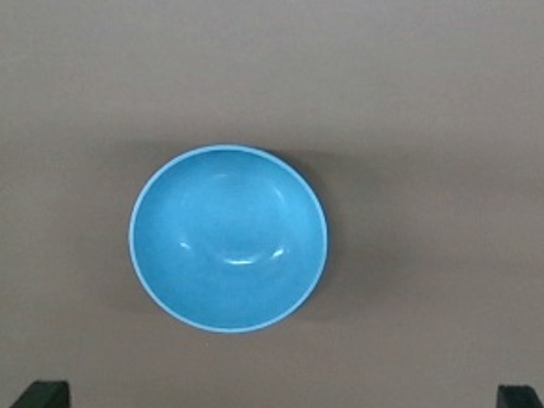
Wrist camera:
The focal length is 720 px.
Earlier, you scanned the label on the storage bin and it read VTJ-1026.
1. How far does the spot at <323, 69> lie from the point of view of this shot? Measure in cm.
51.4cm
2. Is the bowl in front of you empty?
Yes, it's empty.
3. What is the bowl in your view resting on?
The bowl is resting on a plain greyish-brown surface.
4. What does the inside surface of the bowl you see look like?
It is smooth and glossy, with a few bright reflections of light.
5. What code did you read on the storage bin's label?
VTJ-1026
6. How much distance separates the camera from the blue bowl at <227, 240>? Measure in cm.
54.4cm
